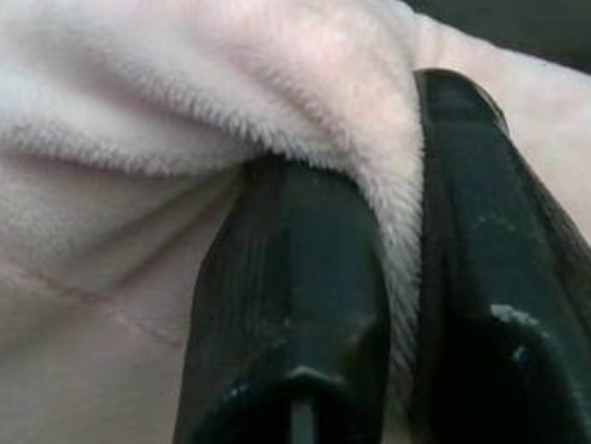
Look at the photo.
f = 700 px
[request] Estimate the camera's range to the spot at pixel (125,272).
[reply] 8.4 centimeters
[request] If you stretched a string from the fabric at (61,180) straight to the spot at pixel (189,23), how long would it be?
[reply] 2.3 centimeters
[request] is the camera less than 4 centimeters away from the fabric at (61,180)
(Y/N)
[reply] N
